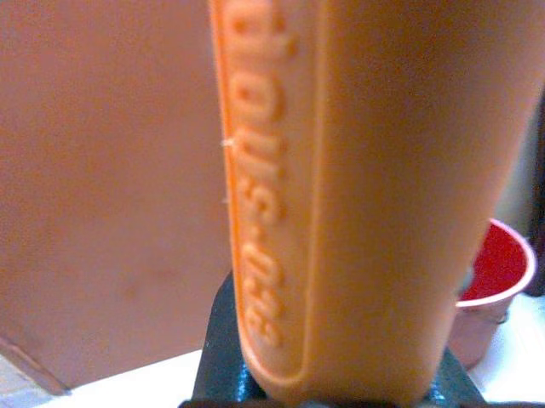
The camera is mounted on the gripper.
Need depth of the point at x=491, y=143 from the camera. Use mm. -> ~48 mm
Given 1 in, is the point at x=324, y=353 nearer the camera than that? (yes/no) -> no
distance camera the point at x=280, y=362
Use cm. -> ~6.7 cm
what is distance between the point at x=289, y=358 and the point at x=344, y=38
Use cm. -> ~5.5 cm
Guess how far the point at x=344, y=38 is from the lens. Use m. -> ~0.042 m
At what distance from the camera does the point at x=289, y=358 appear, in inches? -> ~2.6 in
